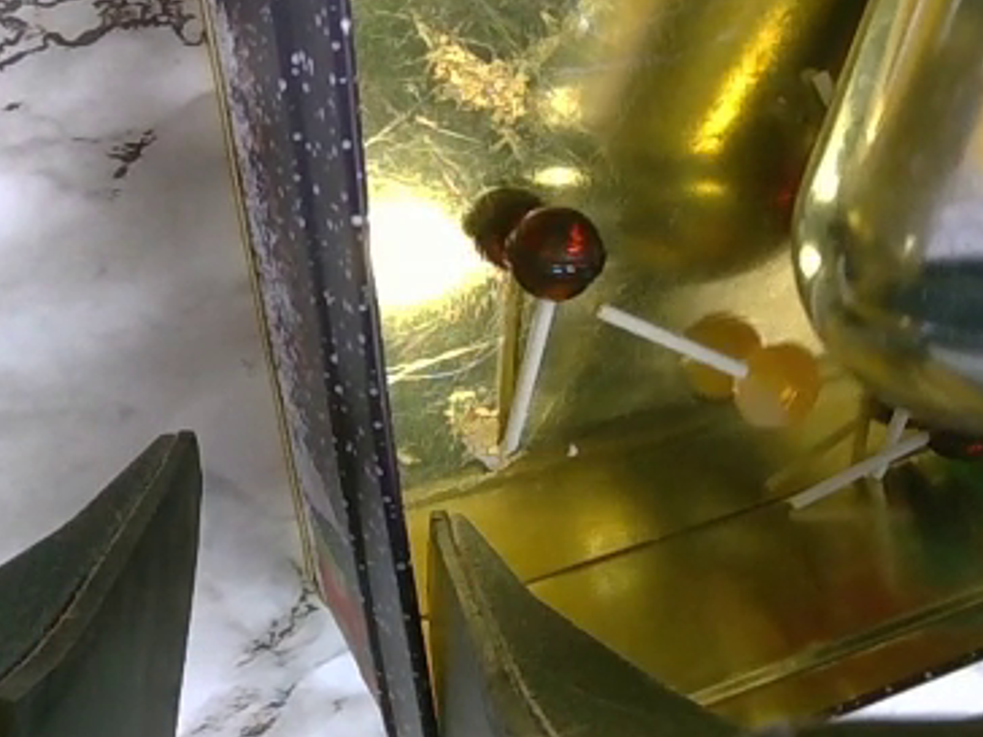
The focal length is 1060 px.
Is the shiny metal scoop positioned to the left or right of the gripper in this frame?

Right.

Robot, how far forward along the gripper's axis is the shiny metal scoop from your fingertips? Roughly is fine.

2 centimeters.

